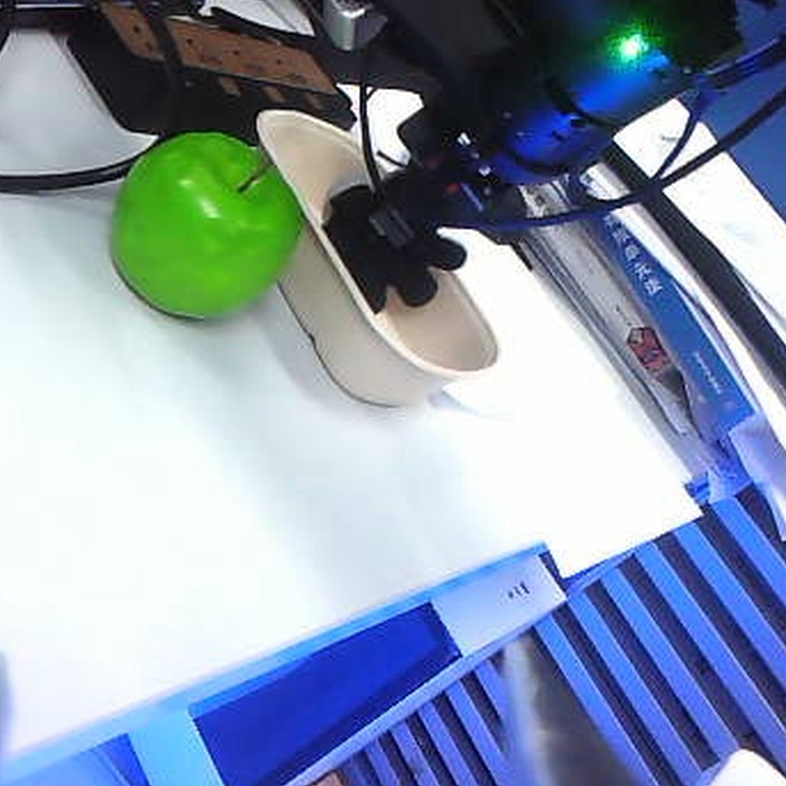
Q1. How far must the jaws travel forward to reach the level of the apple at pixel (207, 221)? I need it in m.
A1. 0.316 m

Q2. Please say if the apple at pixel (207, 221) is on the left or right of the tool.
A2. left

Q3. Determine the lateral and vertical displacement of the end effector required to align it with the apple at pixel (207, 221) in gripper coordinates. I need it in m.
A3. left by 0.054 m and down by 0.122 m

